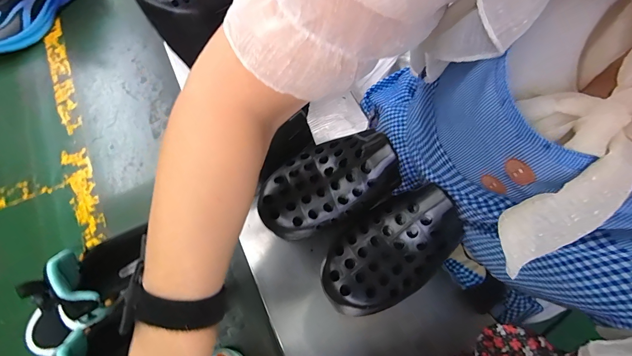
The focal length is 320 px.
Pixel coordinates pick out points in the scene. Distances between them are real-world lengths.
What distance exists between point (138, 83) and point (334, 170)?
0.419 meters

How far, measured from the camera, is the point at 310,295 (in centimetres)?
38.8

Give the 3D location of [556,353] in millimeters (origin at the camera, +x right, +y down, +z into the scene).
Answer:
(177, 129, 236)

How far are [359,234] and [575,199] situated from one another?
15.8 cm

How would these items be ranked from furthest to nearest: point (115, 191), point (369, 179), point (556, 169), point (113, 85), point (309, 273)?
1. point (113, 85)
2. point (115, 191)
3. point (309, 273)
4. point (369, 179)
5. point (556, 169)

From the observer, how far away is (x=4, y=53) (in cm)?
53.8

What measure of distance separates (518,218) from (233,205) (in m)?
0.166

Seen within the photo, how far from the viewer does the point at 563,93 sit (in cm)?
16.5

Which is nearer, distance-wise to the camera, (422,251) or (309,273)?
(422,251)

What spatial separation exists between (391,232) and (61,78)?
1.931 feet

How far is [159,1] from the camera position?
0.383 m

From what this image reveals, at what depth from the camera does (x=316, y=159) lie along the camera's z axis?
0.290 meters

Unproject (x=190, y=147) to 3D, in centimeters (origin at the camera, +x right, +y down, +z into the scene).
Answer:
(-7.6, -1.9, 19.6)

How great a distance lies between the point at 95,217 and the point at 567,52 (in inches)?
20.55

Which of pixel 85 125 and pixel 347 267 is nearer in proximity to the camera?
pixel 347 267

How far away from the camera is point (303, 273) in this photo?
388 mm

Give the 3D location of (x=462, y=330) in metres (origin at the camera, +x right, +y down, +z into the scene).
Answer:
(0.162, 0.169, 0.355)

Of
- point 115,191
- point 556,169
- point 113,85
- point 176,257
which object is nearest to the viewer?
point 556,169

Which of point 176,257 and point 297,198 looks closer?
point 176,257

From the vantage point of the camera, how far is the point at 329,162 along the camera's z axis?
0.282 meters

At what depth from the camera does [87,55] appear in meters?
0.555

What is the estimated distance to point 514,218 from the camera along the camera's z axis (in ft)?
0.562

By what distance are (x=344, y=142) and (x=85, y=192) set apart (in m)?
0.391
